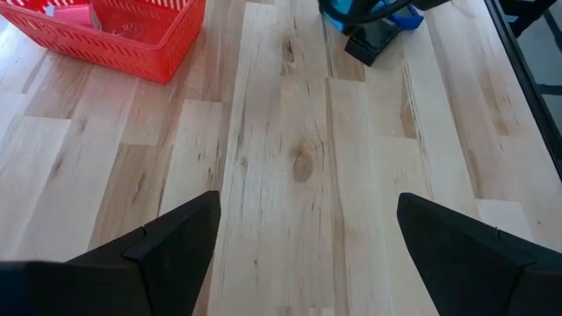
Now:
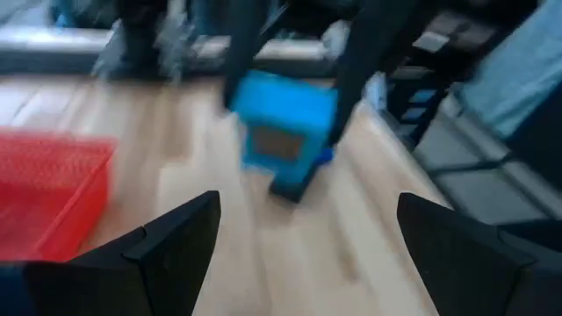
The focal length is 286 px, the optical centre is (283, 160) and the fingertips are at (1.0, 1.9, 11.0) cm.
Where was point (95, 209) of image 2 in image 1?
[192, 30]
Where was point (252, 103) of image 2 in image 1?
out of view
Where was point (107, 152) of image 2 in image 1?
out of view
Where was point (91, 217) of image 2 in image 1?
[190, 36]
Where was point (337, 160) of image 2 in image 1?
[421, 29]
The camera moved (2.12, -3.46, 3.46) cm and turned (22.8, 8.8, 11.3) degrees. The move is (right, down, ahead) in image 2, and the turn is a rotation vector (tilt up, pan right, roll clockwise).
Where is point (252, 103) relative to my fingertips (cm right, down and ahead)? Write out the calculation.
Match in image 1: out of view, so can't triangulate
Estimated depth ≈ 9.8 cm
Right of the camera = (x - centre x) * depth / focal length = (252 - 283) * 9.8 / 286 = -1.1 cm
Down from the camera = (y - centre y) * depth / focal length = (103 - 160) * 9.8 / 286 = -2.0 cm
From the fingertips = (right, down, depth) - fingertips = (-1.1, -2.0, 9.8) - (1.0, 1.9, 11.0) = (-2.1, -3.9, -1.2) cm
Would closing now pinch that exact spot? no
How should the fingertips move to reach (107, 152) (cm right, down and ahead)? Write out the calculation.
Match in image 1: out of view, so can't triangulate
Estimated depth ≈ 24.4 cm
Right of the camera ≈ -15.2 cm
Down from the camera ≈ -0.7 cm
From the fingertips = (right, down, depth) - fingertips = (-15.2, -0.7, 24.4) - (1.0, 1.9, 11.0) = (-16.2, -2.6, 13.4) cm
Would closing now pinch that exact spot? no
